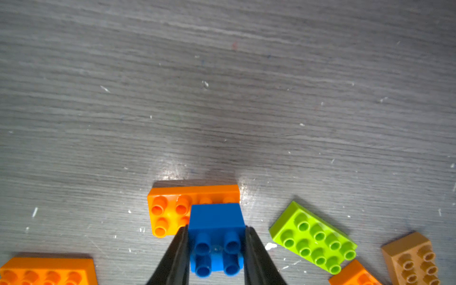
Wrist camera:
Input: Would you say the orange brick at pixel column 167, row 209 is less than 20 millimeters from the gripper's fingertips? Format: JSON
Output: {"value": false}
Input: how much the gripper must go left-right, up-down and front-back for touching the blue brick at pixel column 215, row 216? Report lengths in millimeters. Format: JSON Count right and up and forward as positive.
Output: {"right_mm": -4, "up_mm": 10, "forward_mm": 3}
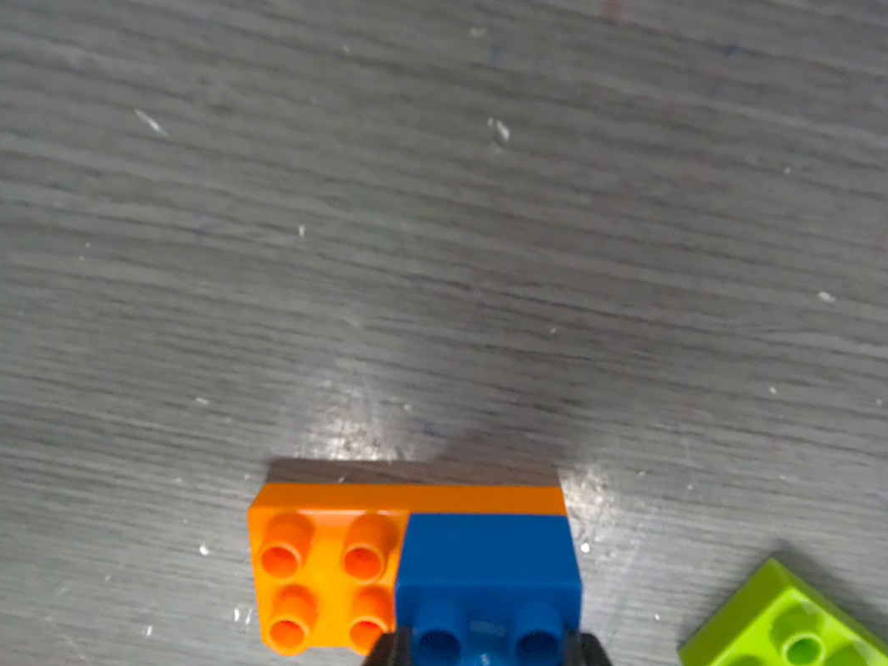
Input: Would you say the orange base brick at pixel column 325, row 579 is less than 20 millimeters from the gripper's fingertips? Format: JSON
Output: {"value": false}
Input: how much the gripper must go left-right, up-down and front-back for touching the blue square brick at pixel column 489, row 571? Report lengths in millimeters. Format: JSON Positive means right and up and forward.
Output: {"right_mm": -3, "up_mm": 12, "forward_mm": 7}
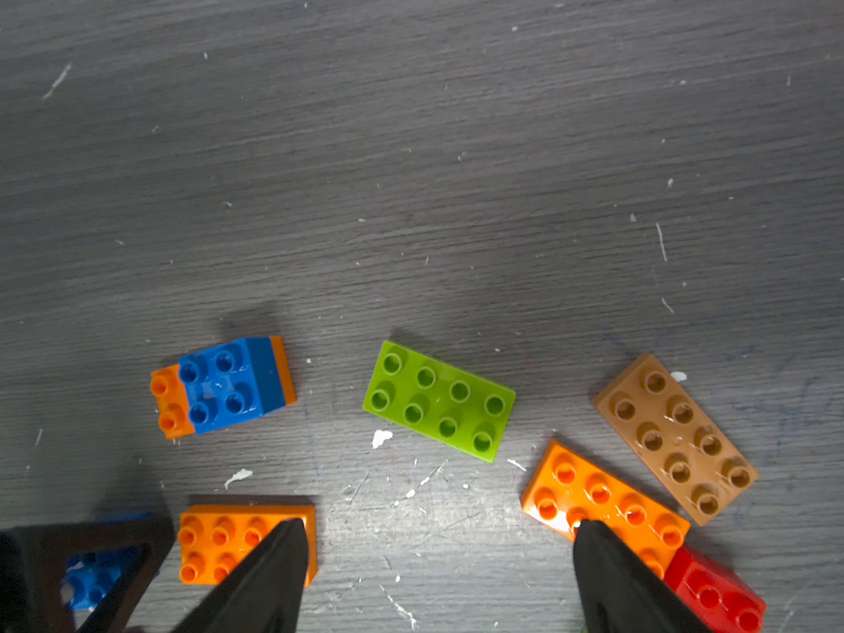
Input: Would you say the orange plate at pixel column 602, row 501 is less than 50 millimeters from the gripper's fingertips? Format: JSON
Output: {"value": false}
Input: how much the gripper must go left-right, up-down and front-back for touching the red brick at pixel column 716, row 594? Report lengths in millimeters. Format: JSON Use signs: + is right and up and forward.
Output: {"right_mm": 101, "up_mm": -62, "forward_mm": 23}
